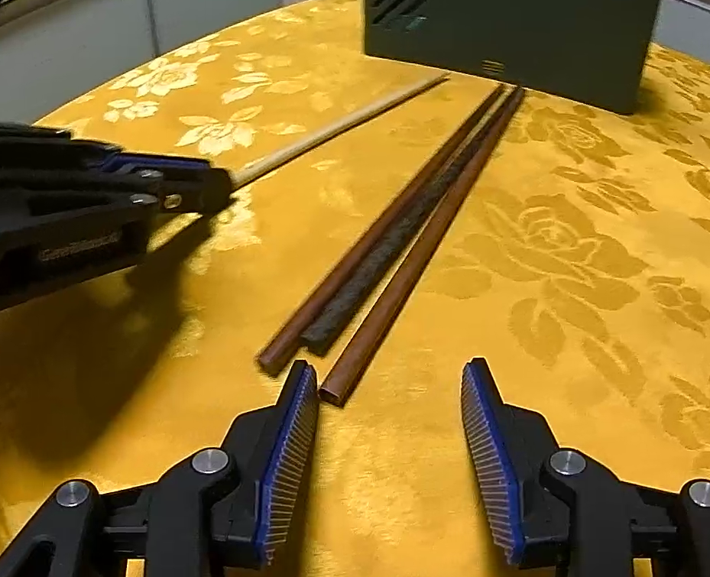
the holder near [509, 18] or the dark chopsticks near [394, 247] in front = dark chopsticks
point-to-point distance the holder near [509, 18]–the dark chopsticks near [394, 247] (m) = 0.208
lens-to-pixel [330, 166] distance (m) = 0.215
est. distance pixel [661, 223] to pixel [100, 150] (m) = 0.246
